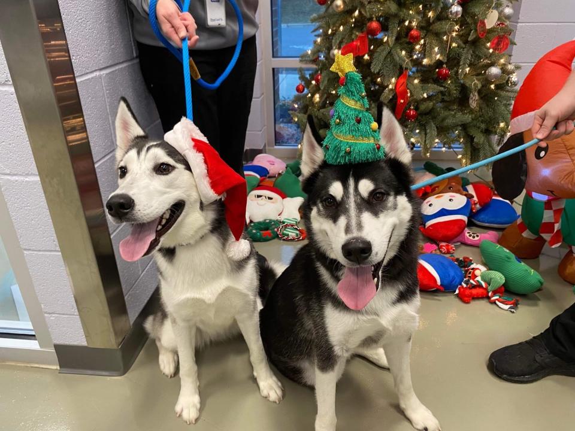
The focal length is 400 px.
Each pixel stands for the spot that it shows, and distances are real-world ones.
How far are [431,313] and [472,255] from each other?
0.68m

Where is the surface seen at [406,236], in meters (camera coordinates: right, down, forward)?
(0.36, 0.06, 1.21)

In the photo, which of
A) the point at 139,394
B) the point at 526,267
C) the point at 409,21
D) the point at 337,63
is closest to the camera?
the point at 337,63

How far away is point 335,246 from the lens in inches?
43.5

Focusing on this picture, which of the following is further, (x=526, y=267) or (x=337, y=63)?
(x=526, y=267)

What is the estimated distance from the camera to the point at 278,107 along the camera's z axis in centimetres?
422

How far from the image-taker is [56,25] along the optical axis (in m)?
1.25

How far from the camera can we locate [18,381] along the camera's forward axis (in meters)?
1.71

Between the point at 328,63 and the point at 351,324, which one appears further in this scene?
the point at 328,63

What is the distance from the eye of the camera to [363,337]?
124cm

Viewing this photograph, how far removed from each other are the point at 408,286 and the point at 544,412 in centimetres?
82

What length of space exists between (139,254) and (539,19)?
3812 mm

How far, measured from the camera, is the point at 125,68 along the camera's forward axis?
176cm

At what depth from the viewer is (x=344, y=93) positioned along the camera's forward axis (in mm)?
1085

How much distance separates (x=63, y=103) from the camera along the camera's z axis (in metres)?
1.31

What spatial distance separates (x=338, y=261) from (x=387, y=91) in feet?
5.64

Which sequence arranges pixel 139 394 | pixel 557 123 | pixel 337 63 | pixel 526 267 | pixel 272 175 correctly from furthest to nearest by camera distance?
pixel 272 175
pixel 526 267
pixel 139 394
pixel 557 123
pixel 337 63

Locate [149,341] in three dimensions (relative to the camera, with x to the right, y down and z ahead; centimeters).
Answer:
(-66, 60, 192)

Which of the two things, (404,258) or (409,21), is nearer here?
(404,258)

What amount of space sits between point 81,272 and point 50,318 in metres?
0.32

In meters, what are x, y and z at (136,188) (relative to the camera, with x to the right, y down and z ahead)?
(-0.43, -0.08, 1.16)

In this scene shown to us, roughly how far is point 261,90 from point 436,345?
2912 millimetres

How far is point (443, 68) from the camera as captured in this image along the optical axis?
2650 millimetres
